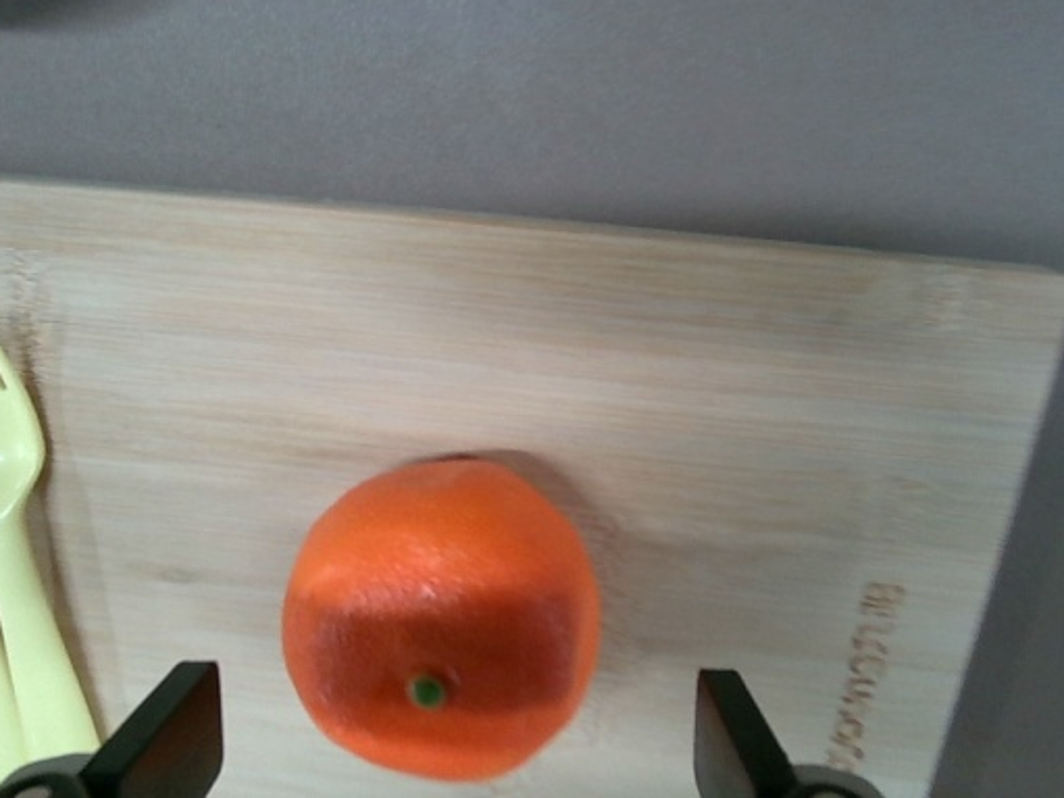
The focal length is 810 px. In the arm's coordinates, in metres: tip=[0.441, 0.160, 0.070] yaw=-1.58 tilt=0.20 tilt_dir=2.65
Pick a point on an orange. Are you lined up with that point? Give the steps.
Orange: at (442, 611)
Spot straight below the gripper: (464, 693)
Gap right in the picture: about -0.004 m
Gap up in the picture: about 0.018 m
Picture right, in the arm's axes = (cos(yaw), sin(yaw)) = (cos(-1.58), sin(-1.58)) = (-0.009, -1.000)
Picture up, in the arm's axes = (-sin(yaw), cos(yaw)) = (1.000, -0.009)
Move = gap right * picture right + gap up * picture up = -0.004 * (-0.009, -1.000) + 0.018 * (1.000, -0.009) = (0.018, 0.004) m
New position = tip + move = (0.441, 0.160) + (0.018, 0.004) = (0.459, 0.164) m
Length of the move = sqrt(0.018^2 + 0.004^2) = 0.018 m
Lined up (within 0.02 m)? 0.018 < 0.02, so yes
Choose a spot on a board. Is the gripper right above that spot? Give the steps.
Board: at (779, 434)
Spot straight below the gripper: (464, 693)
Gap right in the picture: about 0.075 m
Gap up in the picture: about 0.041 m
Picture right, in the arm's axes = (cos(yaw), sin(yaw)) = (cos(-1.58), sin(-1.58)) = (-0.009, -1.000)
Picture up, in the arm's axes = (-sin(yaw), cos(yaw)) = (1.000, -0.009)
Move = gap right * picture right + gap up * picture up = 0.075 * (-0.009, -1.000) + 0.041 * (1.000, -0.009) = (0.040, -0.075) m
New position = tip + move = (0.441, 0.160) + (0.040, -0.075) = (0.481, 0.085) m
Length of the move = sqrt(0.040^2 + (-0.075)^2) = 0.085 m
Lined up (within 0.02 m)? 0.085 >= 0.02, so no
